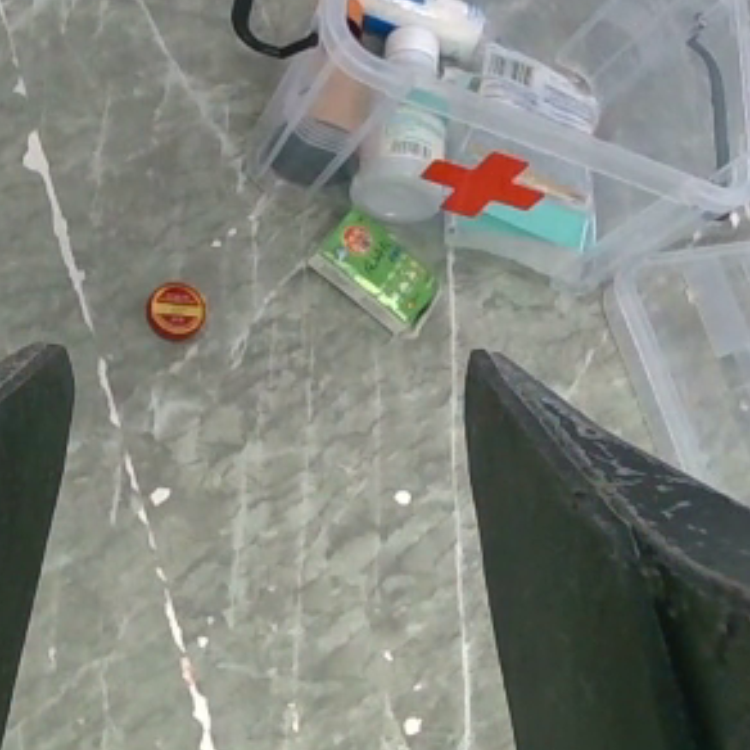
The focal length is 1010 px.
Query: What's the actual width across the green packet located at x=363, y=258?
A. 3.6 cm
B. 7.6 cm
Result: A
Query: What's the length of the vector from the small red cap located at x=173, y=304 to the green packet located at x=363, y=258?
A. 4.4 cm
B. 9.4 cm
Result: B
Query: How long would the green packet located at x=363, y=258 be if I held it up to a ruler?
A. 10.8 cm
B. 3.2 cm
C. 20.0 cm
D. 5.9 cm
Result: D
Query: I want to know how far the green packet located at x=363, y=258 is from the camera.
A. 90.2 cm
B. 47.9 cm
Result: B
